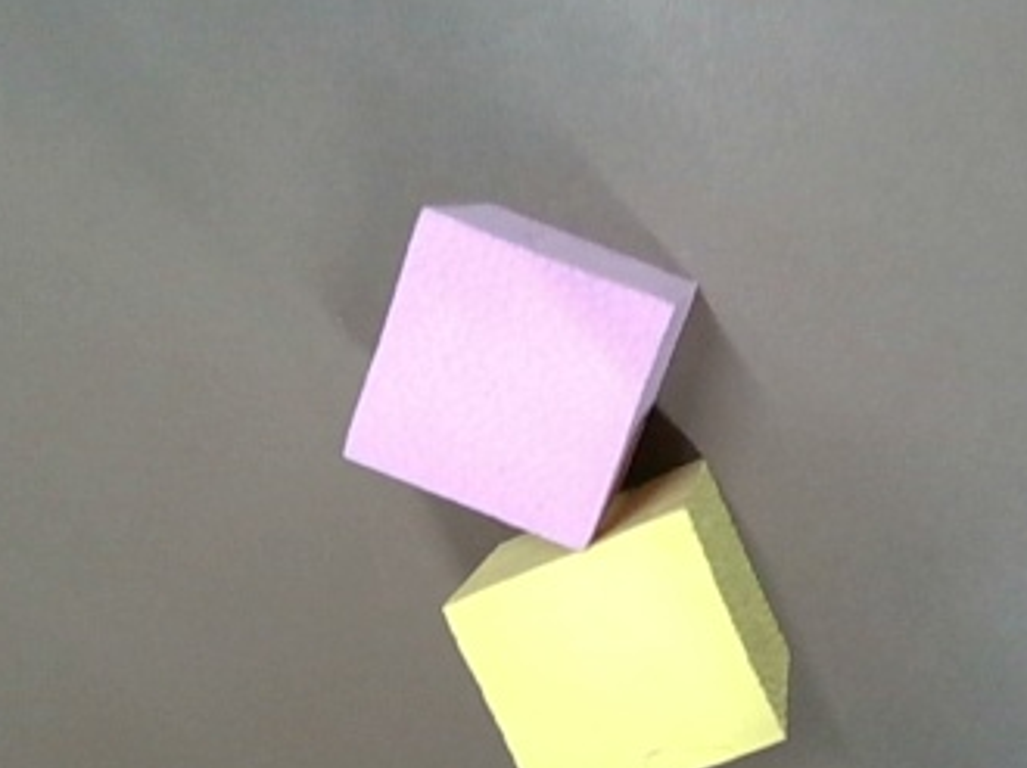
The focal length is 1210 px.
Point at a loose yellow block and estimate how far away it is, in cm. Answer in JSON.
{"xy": [617, 682], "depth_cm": 28.1}
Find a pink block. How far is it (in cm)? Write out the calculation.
Position in the image: (518, 371)
Edges: (384, 320), (643, 419)
Size in pixels = sqrt((643 - 384)^2 + (419 - 320)^2) = 277 px
True size: about 6.1 cm
Distance = focal length * true size / size in pixels = 1210 * 6.1 / 277 = 26.6 cm
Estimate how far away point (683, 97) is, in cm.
31.1
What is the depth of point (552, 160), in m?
0.318
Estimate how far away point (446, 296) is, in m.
0.264
